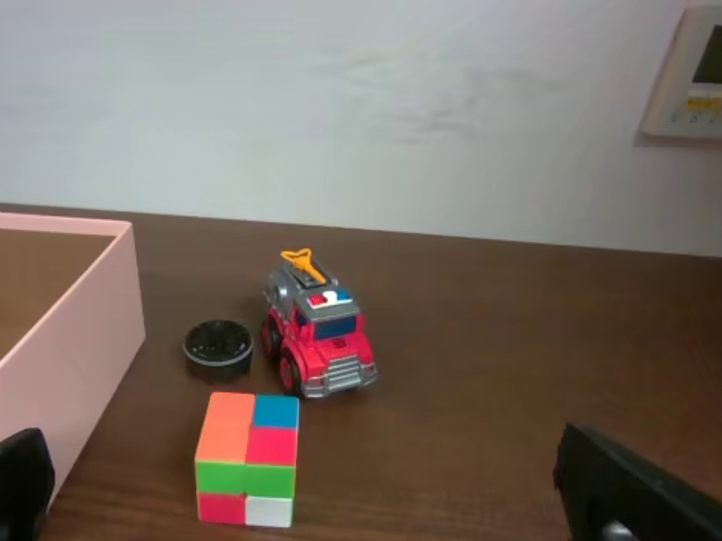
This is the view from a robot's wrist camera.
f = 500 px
From the wrist camera, does the multicoloured cube at (x=250, y=434) show up left or right of the gripper? left
Q: lateral offset of the truck at (x=315, y=337) from the end effector's fingertips. Use metres. Count right as positive. 0.015
Quick check: fingertips to the multicoloured cube at (x=250, y=434), along the approach axis, how far (metres)? 0.131
